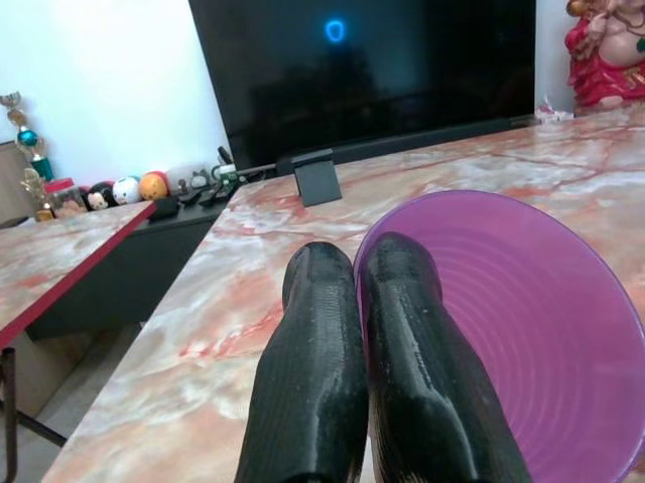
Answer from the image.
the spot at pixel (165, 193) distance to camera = 159.5 centimeters
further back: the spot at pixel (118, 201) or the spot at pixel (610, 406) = The spot at pixel (118, 201)
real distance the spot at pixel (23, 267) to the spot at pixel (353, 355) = 85.8 centimeters
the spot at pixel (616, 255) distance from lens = 36.9 centimeters
